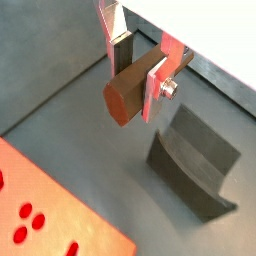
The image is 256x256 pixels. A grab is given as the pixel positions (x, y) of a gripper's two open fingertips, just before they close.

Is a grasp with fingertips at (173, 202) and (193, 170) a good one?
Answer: Yes

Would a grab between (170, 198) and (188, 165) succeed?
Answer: Yes

